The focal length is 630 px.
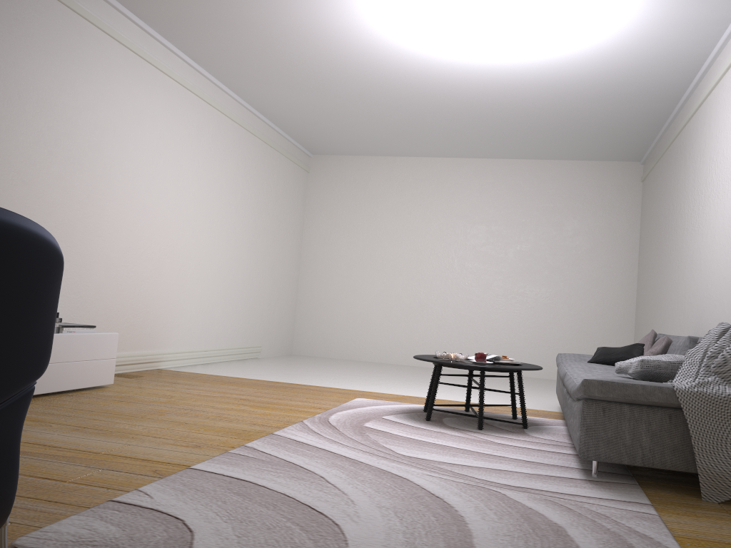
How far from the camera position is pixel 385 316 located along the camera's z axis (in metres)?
9.72

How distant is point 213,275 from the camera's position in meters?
7.40

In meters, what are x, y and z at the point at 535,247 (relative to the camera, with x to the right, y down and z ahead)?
(2.12, -0.39, 9.31)

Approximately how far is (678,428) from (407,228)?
7.00 meters

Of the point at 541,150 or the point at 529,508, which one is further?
the point at 541,150

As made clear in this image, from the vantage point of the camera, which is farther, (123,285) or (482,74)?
(482,74)

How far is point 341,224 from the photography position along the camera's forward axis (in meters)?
9.99

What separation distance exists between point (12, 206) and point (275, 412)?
2395 mm

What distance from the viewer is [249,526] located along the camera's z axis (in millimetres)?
2051

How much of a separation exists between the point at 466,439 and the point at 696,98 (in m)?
4.35

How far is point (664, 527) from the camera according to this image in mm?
2389

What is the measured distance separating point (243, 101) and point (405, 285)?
3.62m

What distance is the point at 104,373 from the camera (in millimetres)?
4802

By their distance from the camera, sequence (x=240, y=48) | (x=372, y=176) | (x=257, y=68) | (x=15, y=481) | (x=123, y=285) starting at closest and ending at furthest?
(x=15, y=481) → (x=123, y=285) → (x=240, y=48) → (x=257, y=68) → (x=372, y=176)

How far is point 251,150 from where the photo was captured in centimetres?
815

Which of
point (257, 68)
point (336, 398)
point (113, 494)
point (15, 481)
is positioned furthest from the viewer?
point (257, 68)

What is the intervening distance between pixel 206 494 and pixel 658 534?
1.67 metres

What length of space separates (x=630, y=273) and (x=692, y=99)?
3.22m

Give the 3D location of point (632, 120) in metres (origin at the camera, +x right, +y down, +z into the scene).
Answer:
(2.80, -1.79, 7.34)

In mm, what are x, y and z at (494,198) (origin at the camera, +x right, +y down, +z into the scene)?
(1555, -1142, 9501)

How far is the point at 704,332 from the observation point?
531 cm

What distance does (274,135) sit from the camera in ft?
28.9

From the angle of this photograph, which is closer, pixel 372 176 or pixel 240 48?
pixel 240 48
